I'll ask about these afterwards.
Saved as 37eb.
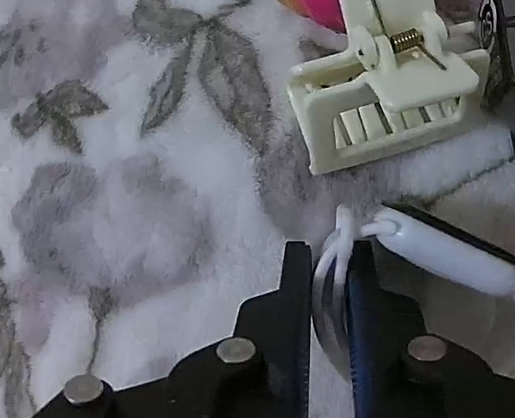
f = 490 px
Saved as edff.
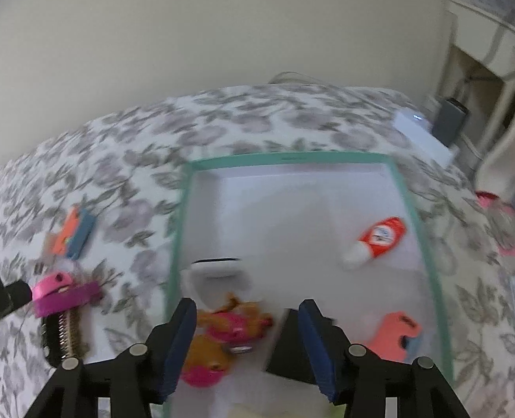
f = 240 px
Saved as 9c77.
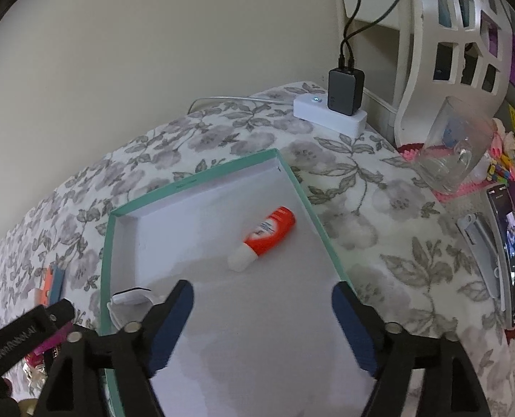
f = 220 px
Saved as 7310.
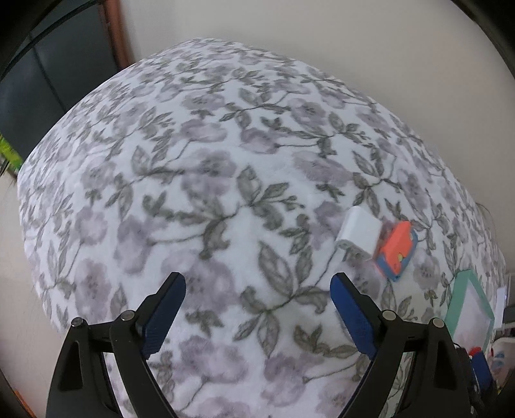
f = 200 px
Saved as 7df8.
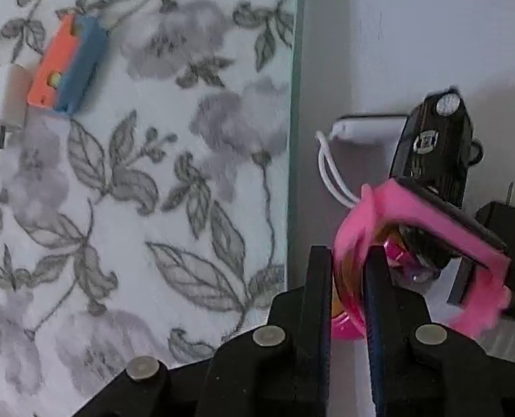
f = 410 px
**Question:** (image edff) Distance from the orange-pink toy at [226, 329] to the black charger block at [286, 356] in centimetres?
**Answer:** roughly 5 cm

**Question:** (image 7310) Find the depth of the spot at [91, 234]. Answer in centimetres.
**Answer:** roughly 18 cm

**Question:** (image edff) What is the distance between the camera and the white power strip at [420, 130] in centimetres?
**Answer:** roughly 30 cm

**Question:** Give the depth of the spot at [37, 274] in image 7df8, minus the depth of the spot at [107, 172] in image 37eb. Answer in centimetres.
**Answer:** 9 cm

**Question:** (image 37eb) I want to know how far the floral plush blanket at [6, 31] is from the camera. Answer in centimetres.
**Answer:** roughly 16 cm

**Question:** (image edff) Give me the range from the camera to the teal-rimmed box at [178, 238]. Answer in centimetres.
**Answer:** roughly 21 cm

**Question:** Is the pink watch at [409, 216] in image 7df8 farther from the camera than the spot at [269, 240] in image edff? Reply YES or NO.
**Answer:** NO

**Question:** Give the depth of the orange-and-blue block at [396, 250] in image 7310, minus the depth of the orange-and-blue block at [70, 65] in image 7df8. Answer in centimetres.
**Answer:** -5 cm

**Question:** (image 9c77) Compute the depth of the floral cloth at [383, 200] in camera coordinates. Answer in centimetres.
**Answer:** roughly 22 cm

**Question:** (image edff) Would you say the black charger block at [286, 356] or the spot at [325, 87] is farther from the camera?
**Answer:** the spot at [325, 87]

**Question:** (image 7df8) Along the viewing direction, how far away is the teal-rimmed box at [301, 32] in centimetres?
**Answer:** roughly 21 cm

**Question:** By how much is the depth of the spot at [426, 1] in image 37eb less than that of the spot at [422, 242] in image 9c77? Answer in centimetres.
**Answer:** 8 cm

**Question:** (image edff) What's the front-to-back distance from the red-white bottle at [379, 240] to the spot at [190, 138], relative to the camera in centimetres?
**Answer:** roughly 14 cm

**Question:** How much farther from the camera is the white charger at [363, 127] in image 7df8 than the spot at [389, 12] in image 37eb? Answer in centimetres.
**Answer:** 7 cm

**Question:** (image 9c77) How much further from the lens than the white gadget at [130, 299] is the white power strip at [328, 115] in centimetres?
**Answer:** roughly 13 cm

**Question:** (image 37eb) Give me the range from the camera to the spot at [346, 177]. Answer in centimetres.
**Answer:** roughly 14 cm

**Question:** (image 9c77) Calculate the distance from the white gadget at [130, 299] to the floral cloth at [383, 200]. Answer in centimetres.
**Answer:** roughly 29 cm

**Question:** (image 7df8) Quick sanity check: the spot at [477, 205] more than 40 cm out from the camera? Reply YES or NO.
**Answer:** NO

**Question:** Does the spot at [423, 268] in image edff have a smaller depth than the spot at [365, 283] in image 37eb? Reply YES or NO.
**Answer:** NO

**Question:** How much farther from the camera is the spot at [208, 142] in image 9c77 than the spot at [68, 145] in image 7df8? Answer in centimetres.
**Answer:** 10 cm

